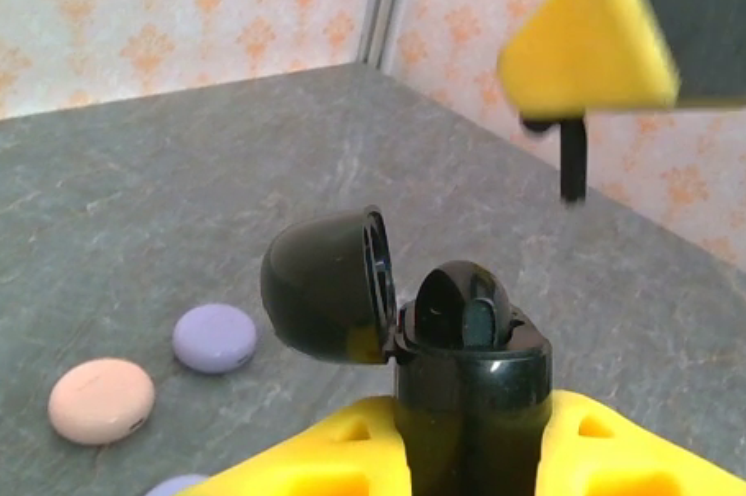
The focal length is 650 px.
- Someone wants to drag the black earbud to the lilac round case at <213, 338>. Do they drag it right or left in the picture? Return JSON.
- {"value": "left"}
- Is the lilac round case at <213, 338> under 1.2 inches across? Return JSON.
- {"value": false}
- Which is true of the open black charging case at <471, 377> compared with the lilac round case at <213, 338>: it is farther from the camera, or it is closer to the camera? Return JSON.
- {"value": "closer"}
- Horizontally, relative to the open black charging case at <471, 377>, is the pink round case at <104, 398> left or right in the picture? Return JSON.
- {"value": "left"}
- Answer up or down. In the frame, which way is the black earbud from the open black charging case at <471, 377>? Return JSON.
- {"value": "up"}
